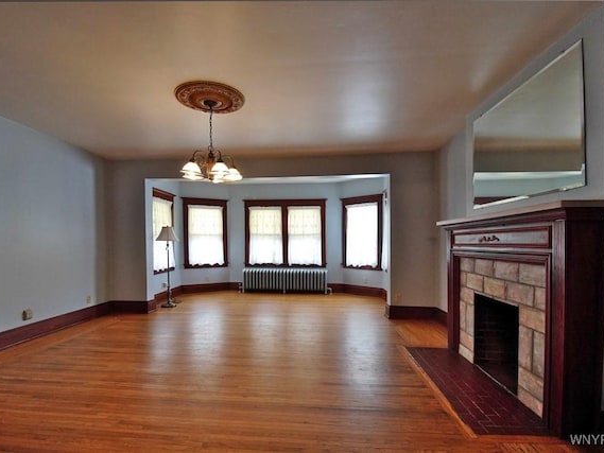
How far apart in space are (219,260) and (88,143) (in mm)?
3684

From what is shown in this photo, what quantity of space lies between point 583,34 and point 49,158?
5.71m

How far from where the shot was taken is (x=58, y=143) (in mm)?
4130

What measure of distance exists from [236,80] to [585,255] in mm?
2805

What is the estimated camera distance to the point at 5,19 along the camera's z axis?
1.78 m

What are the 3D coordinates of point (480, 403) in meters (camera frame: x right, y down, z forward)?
(1.38, 1.37, 2.32)

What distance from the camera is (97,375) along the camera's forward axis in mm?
2726

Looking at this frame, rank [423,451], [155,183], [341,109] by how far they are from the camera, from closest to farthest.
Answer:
1. [423,451]
2. [341,109]
3. [155,183]

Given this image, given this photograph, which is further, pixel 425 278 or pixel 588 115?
pixel 425 278

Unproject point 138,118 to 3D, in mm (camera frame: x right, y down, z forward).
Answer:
(-1879, -1243, 3323)

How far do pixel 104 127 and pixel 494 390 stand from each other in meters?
4.98

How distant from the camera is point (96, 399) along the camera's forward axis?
233cm

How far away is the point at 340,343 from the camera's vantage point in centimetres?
362

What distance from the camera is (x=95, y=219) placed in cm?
485

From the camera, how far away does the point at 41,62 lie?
2.23 meters

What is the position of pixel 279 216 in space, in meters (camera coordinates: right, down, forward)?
(-0.55, -0.23, 7.14)

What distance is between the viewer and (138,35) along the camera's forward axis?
1.94m

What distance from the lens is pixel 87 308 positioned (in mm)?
4597

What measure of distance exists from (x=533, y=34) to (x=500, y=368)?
2832 mm

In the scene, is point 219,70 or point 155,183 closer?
point 219,70

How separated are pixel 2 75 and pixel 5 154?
4.74 feet

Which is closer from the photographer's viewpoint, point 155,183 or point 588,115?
point 588,115

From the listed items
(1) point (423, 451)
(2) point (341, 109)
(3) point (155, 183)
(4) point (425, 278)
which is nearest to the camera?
(1) point (423, 451)
